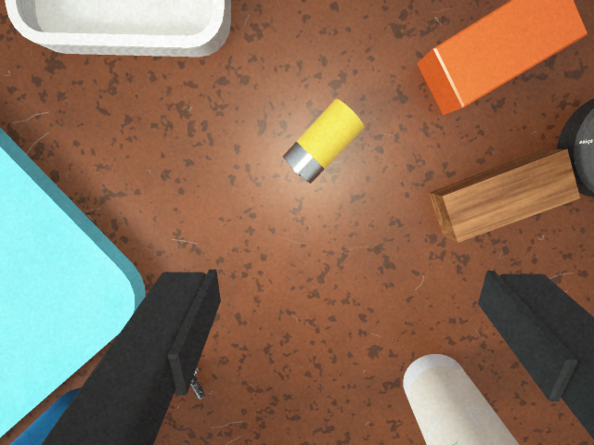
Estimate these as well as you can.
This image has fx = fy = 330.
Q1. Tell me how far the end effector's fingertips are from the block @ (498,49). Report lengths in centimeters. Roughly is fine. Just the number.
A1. 19

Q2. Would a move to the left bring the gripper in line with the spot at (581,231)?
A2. nope

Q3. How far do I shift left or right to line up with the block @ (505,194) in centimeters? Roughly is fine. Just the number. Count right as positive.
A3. 11

